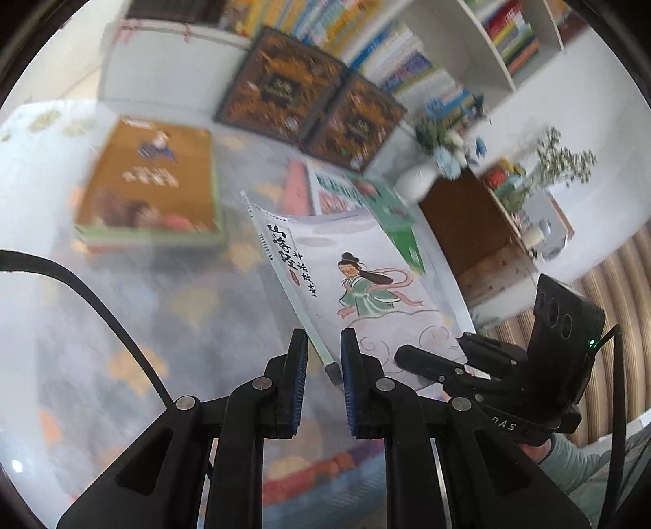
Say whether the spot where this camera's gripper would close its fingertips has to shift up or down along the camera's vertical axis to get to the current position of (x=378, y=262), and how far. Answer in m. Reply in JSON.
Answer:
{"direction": "up", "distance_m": 0.043}

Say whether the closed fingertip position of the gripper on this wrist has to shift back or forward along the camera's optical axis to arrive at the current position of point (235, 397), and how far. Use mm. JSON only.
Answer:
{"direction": "back", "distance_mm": 60}

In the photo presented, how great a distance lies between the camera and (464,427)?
5.4 cm

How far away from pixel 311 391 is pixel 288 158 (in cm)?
44.3

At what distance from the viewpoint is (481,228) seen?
2.082ft

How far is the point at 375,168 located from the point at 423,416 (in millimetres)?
768

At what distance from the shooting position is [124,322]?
0.183 meters

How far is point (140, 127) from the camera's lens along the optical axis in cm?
24.7

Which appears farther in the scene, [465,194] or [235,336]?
[465,194]

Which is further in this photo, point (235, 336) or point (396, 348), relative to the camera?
point (235, 336)

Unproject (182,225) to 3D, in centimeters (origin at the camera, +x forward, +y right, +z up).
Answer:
(23.0, -14.8, 4.8)

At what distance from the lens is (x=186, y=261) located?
0.838 ft

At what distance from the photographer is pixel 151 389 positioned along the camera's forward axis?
17.1cm

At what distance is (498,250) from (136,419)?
83.7 cm

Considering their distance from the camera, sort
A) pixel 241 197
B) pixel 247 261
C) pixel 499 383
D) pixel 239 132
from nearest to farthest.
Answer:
pixel 499 383 < pixel 247 261 < pixel 241 197 < pixel 239 132

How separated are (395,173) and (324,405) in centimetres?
73.5

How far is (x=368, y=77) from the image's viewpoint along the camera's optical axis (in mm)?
477

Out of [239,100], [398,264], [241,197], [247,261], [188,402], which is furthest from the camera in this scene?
[239,100]

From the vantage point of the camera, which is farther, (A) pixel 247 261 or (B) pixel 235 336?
(A) pixel 247 261

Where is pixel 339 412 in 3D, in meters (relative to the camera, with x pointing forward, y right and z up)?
(0.271, 0.021, -0.172)

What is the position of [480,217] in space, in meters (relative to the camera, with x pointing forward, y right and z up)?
(0.637, 0.479, 0.164)

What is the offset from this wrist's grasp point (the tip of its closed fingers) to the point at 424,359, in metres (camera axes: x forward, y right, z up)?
(0.027, 0.072, -0.027)

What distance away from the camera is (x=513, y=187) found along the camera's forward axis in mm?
808

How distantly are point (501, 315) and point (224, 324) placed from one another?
6.352ft

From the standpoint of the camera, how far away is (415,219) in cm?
68.2

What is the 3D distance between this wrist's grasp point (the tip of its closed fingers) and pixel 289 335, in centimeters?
16.9

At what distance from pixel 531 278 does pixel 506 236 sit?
4.050ft
